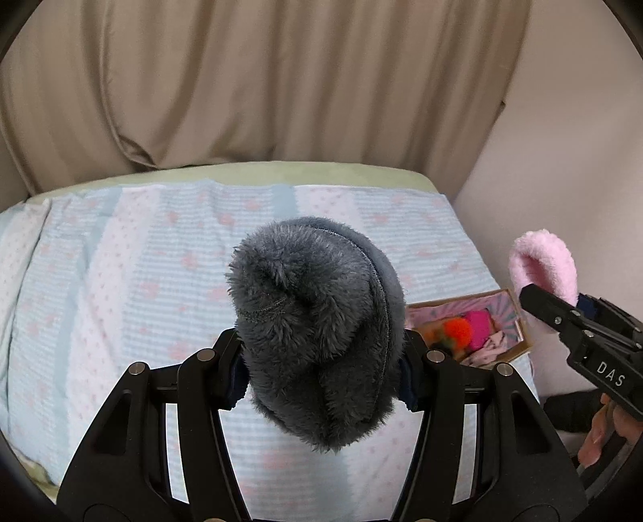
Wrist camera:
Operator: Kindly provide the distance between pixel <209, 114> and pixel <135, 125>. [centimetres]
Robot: 24.8 cm
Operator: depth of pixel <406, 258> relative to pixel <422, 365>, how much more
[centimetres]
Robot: 62.2 cm
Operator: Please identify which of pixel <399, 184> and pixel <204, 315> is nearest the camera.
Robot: pixel <204, 315>
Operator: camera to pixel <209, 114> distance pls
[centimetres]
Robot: 61.3 cm
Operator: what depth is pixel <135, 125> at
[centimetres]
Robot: 51.3 cm
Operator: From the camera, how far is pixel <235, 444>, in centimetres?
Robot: 33.7 cm
